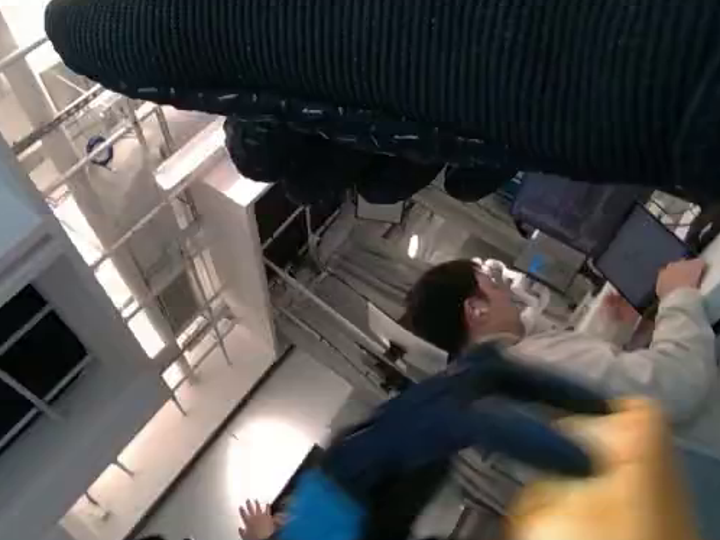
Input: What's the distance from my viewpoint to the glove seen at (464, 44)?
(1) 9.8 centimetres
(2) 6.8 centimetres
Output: (2) 6.8 centimetres
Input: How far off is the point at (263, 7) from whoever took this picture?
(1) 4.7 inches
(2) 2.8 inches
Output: (2) 2.8 inches
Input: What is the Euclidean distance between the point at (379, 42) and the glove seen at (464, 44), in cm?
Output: 1.0 centimetres
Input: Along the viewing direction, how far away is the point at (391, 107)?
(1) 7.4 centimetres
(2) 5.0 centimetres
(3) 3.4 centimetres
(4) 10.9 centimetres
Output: (1) 7.4 centimetres
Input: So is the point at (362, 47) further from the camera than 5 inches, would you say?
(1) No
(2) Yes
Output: (1) No
